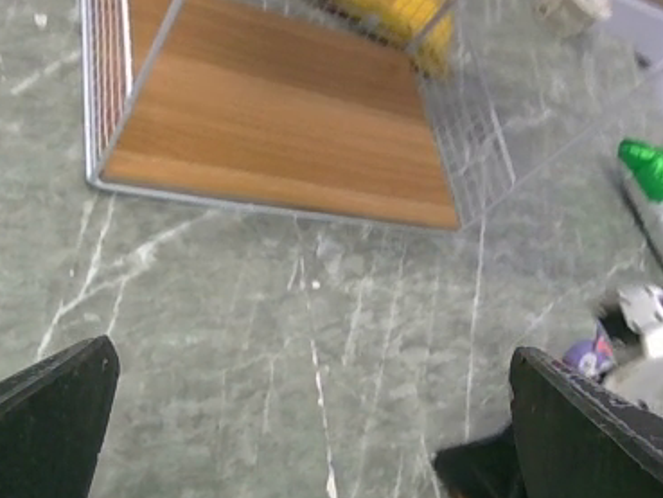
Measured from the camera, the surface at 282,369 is 44.7 cm away.
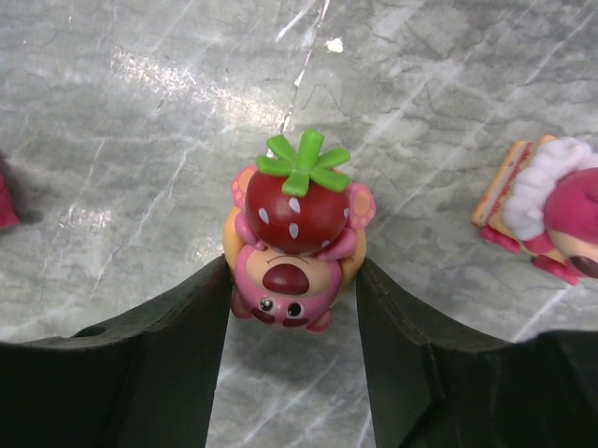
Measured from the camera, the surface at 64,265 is 15.5 cm away.
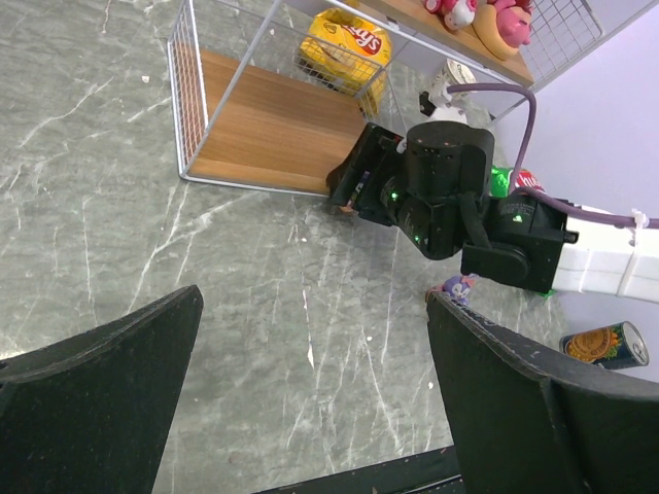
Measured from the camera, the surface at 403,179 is 41.9 cm away.
